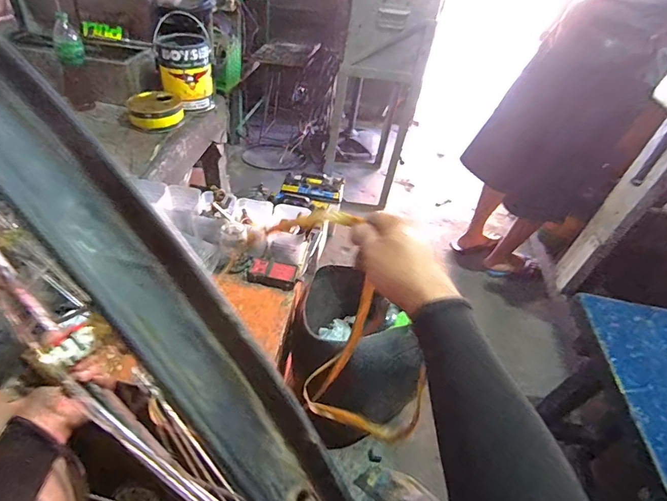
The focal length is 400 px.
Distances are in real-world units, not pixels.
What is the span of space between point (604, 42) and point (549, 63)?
14.8cm

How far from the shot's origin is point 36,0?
1336mm

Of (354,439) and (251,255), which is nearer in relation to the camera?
(251,255)

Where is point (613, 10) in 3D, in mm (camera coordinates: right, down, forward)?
(729, -631, 1139)

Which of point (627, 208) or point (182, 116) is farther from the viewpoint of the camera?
point (627, 208)

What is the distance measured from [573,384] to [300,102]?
1.567 metres

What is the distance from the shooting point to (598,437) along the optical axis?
1.142m

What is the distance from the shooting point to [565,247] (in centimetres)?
165.0

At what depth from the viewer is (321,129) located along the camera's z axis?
2.039m

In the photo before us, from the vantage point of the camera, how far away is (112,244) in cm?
11.0

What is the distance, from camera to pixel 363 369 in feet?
3.090

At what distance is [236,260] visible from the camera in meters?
0.860

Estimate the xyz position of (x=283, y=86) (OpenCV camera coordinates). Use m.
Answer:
(-0.296, -0.941, 2.278)

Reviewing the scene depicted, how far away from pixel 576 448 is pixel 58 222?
1440 millimetres

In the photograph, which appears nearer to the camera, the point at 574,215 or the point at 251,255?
the point at 251,255

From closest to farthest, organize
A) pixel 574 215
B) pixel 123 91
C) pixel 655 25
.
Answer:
pixel 655 25, pixel 123 91, pixel 574 215

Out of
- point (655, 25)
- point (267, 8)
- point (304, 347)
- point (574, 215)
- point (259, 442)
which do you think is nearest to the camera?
point (259, 442)

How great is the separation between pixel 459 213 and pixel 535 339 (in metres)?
0.724

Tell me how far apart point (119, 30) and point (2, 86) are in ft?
5.225

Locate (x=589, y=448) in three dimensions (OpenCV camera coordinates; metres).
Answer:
(0.684, 0.534, 1.161)

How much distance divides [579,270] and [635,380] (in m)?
0.754

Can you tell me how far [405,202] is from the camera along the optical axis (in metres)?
2.077

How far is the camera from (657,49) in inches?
43.72
